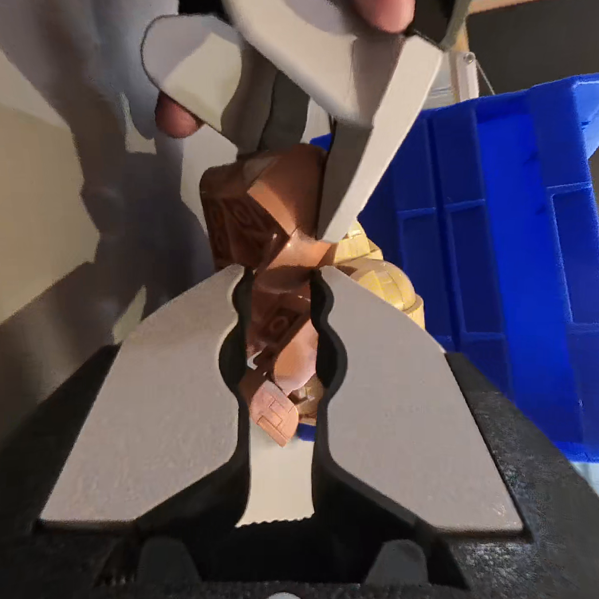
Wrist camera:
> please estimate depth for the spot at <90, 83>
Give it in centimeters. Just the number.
14.3
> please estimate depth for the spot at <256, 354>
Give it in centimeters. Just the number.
14.3
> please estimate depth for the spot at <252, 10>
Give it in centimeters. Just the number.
10.1
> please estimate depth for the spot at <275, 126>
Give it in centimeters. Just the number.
16.7
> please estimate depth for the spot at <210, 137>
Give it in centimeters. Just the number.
22.2
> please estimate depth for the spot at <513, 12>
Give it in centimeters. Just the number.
57.7
